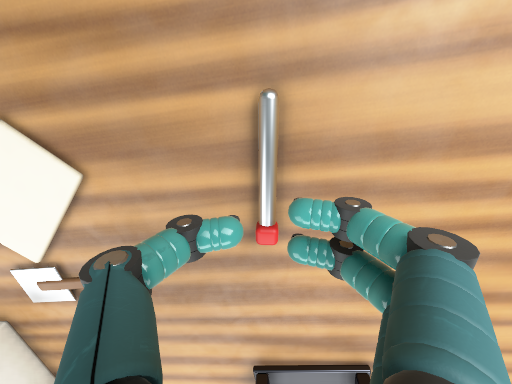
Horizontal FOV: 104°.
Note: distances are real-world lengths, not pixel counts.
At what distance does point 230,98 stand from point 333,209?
14.0 cm

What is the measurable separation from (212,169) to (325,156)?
0.113m

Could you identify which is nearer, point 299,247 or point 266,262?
point 299,247

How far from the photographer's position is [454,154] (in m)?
0.187

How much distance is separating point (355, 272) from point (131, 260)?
0.093 meters

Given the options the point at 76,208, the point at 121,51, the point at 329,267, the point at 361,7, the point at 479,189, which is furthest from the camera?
the point at 76,208

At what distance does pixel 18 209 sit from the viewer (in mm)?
232

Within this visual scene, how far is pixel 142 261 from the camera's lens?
8.0 centimetres

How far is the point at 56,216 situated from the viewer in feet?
0.764

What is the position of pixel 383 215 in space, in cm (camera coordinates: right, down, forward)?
(5.1, 0.9, 8.1)

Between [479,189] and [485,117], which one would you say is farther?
[479,189]

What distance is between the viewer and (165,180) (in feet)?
0.708

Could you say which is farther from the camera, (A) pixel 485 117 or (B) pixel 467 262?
(A) pixel 485 117

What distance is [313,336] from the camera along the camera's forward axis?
294mm

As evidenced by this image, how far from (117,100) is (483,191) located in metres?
0.362

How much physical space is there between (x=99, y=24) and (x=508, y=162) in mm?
379

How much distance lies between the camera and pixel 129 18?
164 millimetres

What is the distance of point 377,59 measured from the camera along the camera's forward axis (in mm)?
164

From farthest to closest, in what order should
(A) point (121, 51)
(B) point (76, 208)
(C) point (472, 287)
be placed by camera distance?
(B) point (76, 208), (A) point (121, 51), (C) point (472, 287)

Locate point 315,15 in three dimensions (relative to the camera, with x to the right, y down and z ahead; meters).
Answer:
(0.046, -0.136, 0.155)

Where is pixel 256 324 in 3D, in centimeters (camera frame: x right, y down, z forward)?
(0.1, 19.1, 29.2)

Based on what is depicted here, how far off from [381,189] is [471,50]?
124 millimetres

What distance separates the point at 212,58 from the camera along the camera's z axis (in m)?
0.171
